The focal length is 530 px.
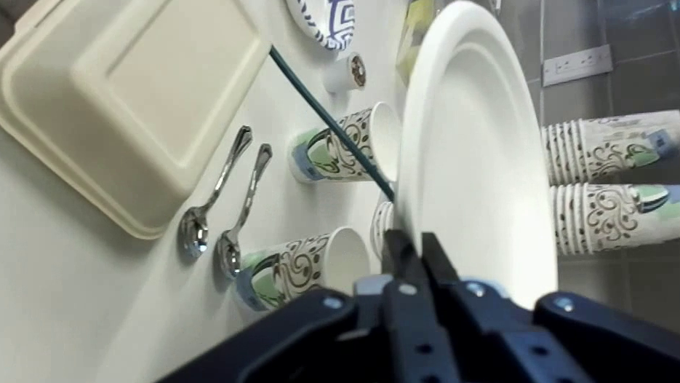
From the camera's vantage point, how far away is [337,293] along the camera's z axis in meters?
0.123

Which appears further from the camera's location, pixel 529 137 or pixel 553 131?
pixel 553 131

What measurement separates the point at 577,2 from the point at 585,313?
1.179 metres

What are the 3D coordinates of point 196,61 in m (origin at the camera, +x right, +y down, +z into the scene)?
(-0.101, -0.092, 0.376)

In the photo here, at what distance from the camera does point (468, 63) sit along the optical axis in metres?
0.233

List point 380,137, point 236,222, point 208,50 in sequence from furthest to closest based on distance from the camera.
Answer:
point 380,137 → point 236,222 → point 208,50

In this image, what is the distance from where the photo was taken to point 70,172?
1.027 feet

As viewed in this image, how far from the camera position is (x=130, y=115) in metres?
0.315

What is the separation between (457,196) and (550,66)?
0.925 meters

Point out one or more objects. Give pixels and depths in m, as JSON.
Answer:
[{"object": "white plate", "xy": [486, 137], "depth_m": 0.254}, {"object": "takeaway box", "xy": [169, 85], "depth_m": 0.349}]

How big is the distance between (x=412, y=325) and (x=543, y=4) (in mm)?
1231

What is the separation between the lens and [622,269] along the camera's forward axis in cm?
73.0

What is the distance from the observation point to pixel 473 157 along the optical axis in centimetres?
24.4

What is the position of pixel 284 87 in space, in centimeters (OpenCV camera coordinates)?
(-6.5, -11.9, 61.2)

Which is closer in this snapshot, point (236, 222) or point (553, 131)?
point (236, 222)

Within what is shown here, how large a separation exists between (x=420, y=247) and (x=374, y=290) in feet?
0.081

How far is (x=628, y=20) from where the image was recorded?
1.032 meters

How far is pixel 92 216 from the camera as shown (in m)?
0.368
